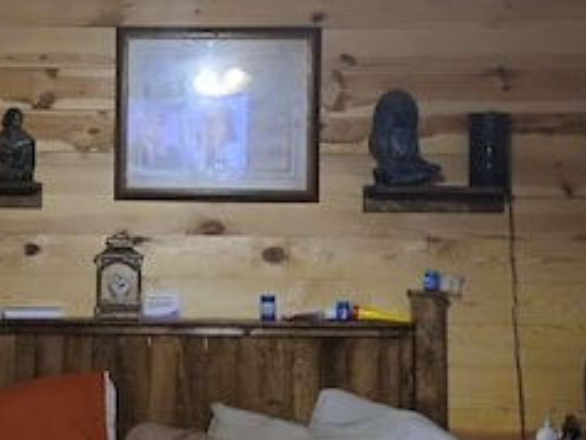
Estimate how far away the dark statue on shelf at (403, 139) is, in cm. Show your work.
Edge pixels: (402, 89), (402, 188)
Physical span ~ 32.3 cm
Span in the image = 188 - 89 = 99 px
Focal length ~ 1170 px
Distance from the camera = focal length * physical span / span in the image = 1170 * 32.3 / 99 = 381.7 cm
